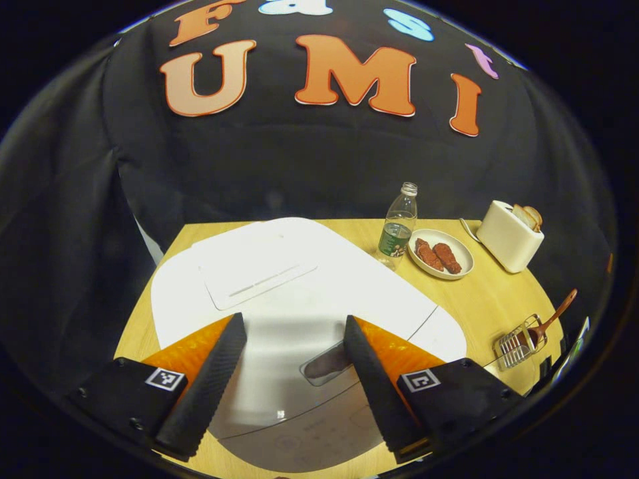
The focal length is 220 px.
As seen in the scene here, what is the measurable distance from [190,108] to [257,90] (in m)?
0.220

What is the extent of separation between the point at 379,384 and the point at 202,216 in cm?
81.7

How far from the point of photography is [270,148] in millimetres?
561

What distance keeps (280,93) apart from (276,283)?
22.44 inches

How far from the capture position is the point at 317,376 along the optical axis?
0.115m

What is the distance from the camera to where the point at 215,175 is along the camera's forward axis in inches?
23.86

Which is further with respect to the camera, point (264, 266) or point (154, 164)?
point (154, 164)

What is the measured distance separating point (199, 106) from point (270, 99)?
0.723 ft

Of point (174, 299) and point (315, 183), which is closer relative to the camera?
point (174, 299)

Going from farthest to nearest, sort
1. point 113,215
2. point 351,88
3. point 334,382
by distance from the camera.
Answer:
point 113,215, point 351,88, point 334,382

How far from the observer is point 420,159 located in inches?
23.76

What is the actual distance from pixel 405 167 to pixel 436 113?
0.255 m

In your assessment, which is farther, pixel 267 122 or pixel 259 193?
pixel 259 193

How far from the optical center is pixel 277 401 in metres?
0.097

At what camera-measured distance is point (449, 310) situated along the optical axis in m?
0.362

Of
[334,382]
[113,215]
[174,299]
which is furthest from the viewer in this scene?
[113,215]

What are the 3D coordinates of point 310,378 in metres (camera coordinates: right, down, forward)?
(-0.003, 0.105, 0.114)

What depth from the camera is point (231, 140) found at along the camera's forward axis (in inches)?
20.92

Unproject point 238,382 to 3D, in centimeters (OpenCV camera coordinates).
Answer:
(-5.1, 10.9, 10.5)

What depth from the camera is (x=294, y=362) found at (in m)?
0.123

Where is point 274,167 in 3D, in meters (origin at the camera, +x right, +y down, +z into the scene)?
(-0.132, -0.248, 0.604)

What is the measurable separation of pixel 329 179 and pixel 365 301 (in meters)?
0.544

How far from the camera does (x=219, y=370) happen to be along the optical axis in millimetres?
83
